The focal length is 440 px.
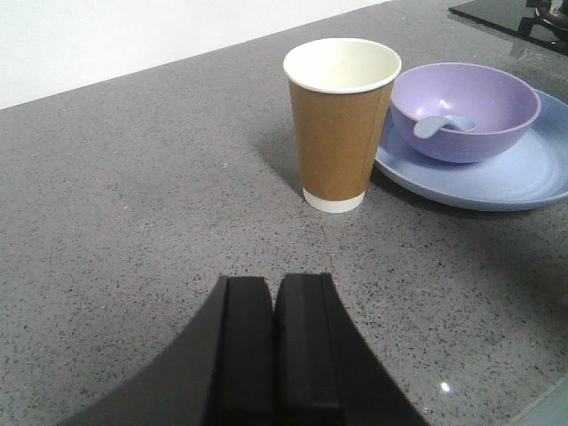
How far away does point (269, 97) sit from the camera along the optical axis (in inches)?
22.17

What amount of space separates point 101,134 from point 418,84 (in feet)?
1.20

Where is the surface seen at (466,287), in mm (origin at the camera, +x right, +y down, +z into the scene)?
(142, 69, 329)

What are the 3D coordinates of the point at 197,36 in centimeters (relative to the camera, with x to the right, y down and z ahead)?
(-11.5, -23.8, 66.2)

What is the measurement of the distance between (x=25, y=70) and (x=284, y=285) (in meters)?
0.60

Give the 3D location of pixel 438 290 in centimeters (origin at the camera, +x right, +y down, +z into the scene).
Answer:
(12.2, 7.1, 32.8)

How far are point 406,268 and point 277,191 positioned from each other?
0.464 feet

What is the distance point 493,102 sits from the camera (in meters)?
0.47

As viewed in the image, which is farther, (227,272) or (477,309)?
(227,272)

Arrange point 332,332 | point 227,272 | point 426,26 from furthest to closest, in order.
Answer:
point 426,26 > point 227,272 > point 332,332

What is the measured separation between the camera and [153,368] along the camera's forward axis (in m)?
0.08

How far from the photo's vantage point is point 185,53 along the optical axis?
667 mm

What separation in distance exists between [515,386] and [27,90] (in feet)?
2.04

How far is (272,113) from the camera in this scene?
0.53m

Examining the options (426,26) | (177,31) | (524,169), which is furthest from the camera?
(426,26)

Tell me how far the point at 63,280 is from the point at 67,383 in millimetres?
93

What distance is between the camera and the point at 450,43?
25.48 inches

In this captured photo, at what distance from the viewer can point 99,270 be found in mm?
363

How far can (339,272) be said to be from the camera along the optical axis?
0.35 meters

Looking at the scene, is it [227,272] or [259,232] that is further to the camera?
[259,232]

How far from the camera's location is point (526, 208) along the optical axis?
361 millimetres

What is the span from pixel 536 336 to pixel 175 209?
0.30 metres

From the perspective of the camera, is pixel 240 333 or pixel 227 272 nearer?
pixel 240 333
